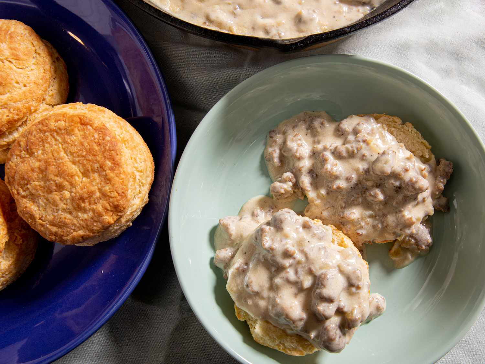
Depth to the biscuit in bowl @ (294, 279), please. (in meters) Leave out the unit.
0.309

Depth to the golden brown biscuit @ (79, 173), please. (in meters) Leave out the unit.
0.323

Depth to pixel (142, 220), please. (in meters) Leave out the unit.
0.347

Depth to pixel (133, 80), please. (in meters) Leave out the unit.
0.349

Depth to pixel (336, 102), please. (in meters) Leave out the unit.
0.356

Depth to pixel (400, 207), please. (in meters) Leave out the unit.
0.325

